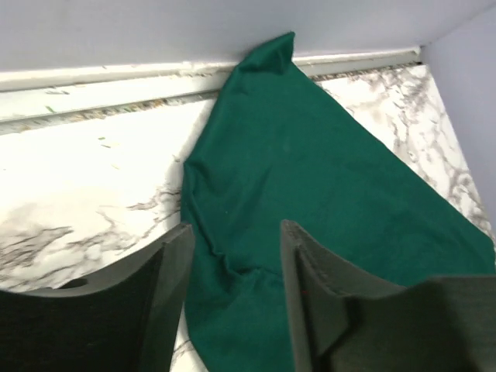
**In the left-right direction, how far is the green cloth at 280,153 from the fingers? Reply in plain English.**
The left-right offset of the green cloth at 280,153 with respect to the end effector is 3.8 cm right.

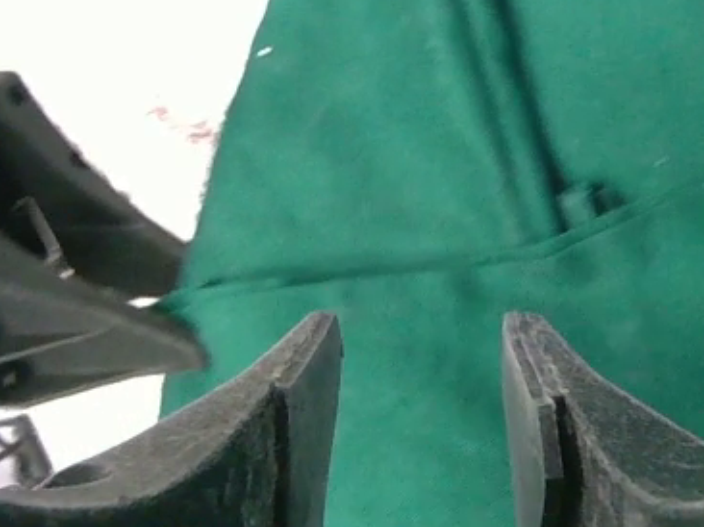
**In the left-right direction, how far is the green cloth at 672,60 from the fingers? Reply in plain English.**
The left-right offset of the green cloth at 672,60 with respect to the end effector is 6.1 cm right.

